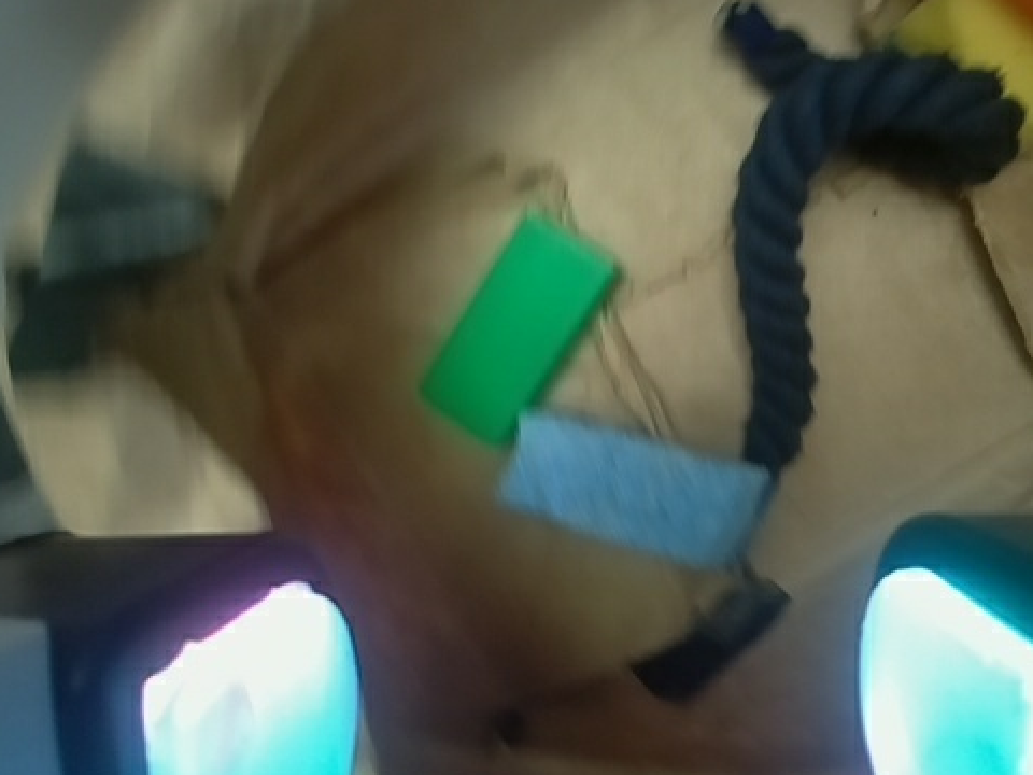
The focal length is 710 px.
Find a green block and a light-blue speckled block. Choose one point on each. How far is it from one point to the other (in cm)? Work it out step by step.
Green block: pixel (519, 330), depth ≈ 19.0 cm
Light-blue speckled block: pixel (635, 485), depth ≈ 17.0 cm
Gap in the image plane ≈ 4.7 cm
Depth gap = 19.0 - 17.0 = 2.0 cm
Total distance = √(gap in the image plane² + depth gap²) = √(4.7² + 2.0²) = 5.1 cm
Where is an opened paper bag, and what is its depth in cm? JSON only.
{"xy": [356, 65], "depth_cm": 17.7}
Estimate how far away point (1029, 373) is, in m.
0.195
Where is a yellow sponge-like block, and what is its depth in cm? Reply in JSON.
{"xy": [991, 39], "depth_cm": 15.9}
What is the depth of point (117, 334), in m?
0.097
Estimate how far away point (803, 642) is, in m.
0.205
